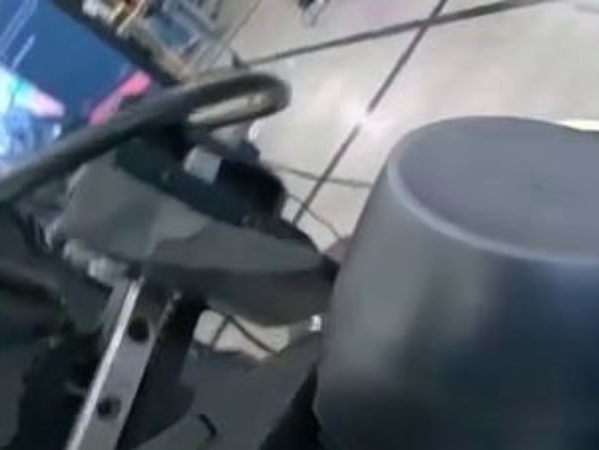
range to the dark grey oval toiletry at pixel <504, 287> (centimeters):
6.4
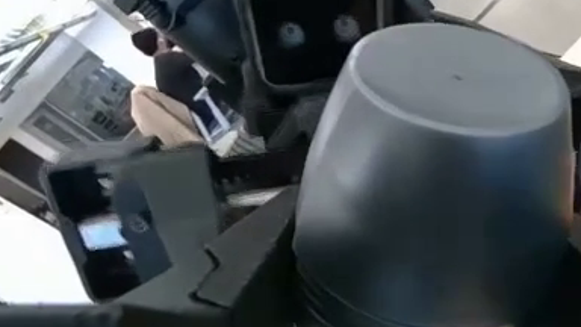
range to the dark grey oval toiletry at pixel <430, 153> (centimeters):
6.7
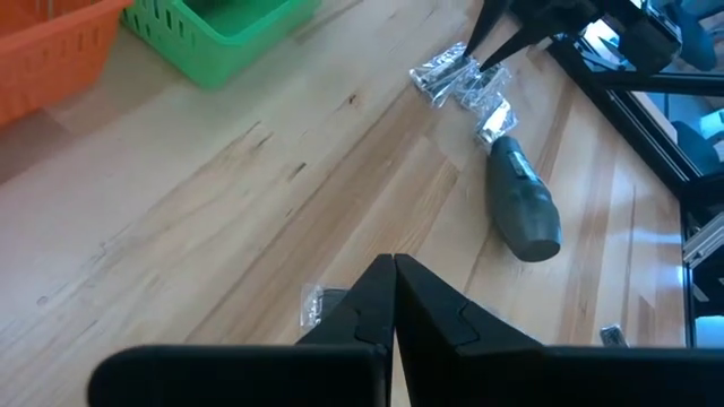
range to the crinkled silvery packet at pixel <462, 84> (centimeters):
33.6
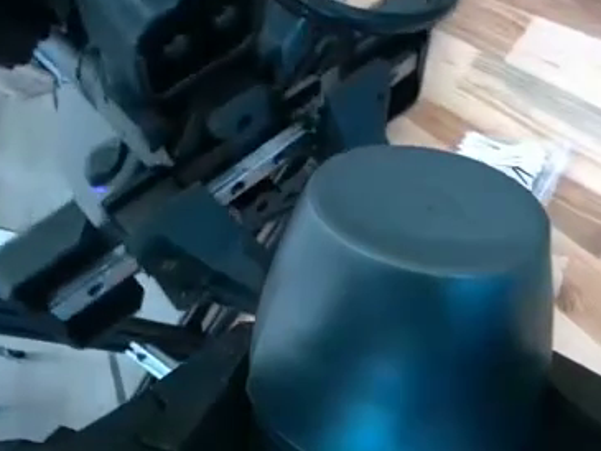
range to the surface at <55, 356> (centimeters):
323.1
